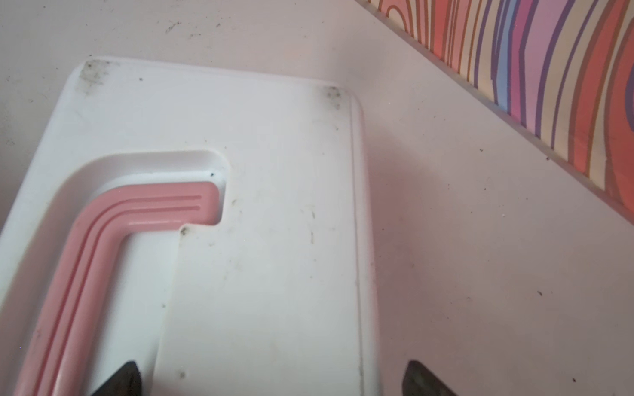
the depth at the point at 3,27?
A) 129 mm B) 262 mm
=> B)
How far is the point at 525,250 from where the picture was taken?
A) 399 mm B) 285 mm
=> B)
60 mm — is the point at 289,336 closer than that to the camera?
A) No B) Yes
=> A)
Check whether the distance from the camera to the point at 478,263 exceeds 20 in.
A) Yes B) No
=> B)
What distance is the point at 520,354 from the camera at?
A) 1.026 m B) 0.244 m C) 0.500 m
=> B)
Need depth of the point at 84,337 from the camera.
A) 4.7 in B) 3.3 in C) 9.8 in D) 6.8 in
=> B)
